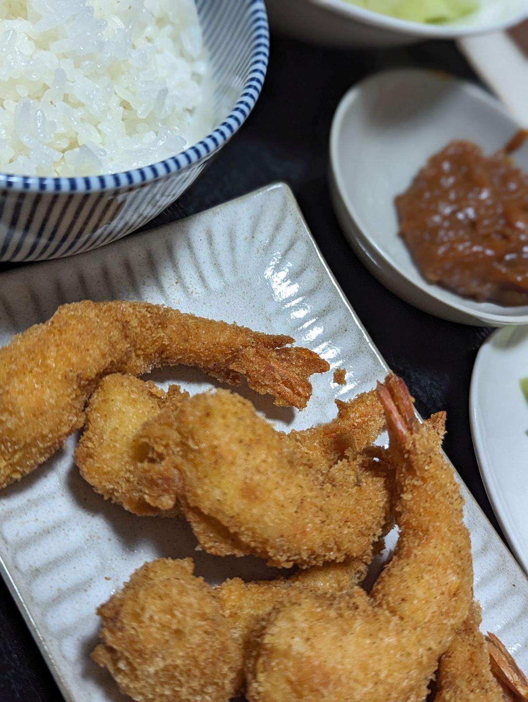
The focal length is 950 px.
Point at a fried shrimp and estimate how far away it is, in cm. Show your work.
Location: (161, 479)
Opposite edges: (75, 454), (378, 433)
Span in the image = sqrt((378 - 75)**2 + (454 - 433)**2) = 304 px
Real span ~ 9.5 cm
Distance from the camera = focal length * real span / span in the image = 950 * 9.5 / 304 = 29.7 cm
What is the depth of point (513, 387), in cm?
38.9
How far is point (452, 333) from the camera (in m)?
0.389
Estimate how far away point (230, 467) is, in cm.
28.4
